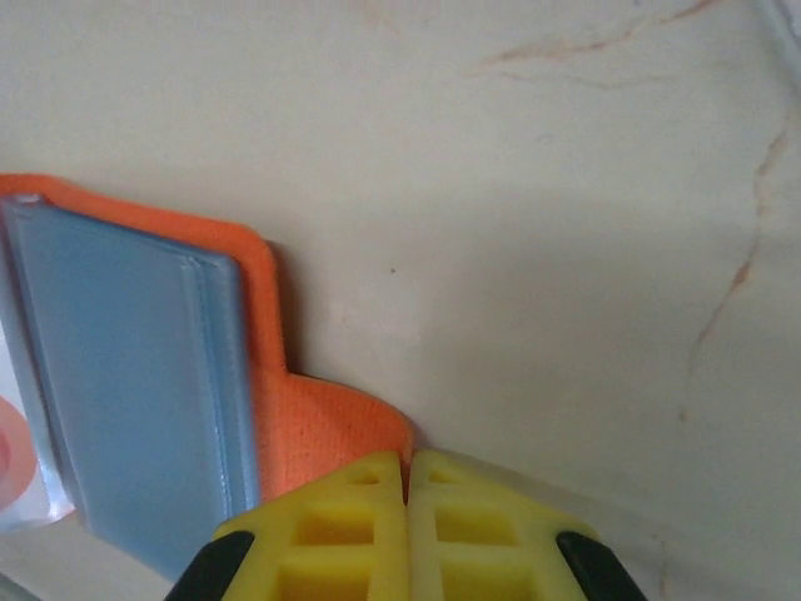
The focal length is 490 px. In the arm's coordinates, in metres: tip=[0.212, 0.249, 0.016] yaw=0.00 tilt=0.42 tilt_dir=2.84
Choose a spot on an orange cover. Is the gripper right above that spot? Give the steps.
Orange cover: at (316, 425)
Spot straight below the gripper: (416, 459)
Error right in the picture ≈ -0.018 m
Error up in the picture ≈ 0.007 m
Picture right, in the arm's axes = (cos(yaw), sin(yaw)) = (cos(0.00), sin(0.00)) = (1.000, 0.000)
Picture up, in the arm's axes = (-sin(yaw), cos(yaw)) = (0.000, 1.000)
Move = error right × picture right + error up × picture up = -0.018 × (1.000, 0.000) + 0.007 × (0.000, 1.000) = (-0.018, 0.007) m
Goal = tip + move = (0.212, 0.249) + (-0.018, 0.007) = (0.194, 0.256) m
Distance to move = √((-0.018)² + 0.007²) = 0.019 m
Lined up (within 0.02 m)? 0.019 < 0.02, so yes
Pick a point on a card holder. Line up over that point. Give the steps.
Card holder: at (132, 318)
Spot straight below the gripper: (416, 459)
Error right in the picture ≈ -0.056 m
Error up in the picture ≈ 0.026 m
Picture right, in the arm's axes = (cos(yaw), sin(yaw)) = (cos(0.00), sin(0.00)) = (1.000, 0.000)
Picture up, in the arm's axes = (-sin(yaw), cos(yaw)) = (0.000, 1.000)
Move = error right × picture right + error up × picture up = -0.056 × (1.000, 0.000) + 0.026 × (0.000, 1.000) = (-0.056, 0.026) m
Goal = tip + move = (0.212, 0.249) + (-0.056, 0.026) = (0.156, 0.275) m
Distance to move = √((-0.056)² + 0.026²) = 0.062 m
Lined up before moving (within 0.02 m)? 0.062 ≥ 0.02, so no
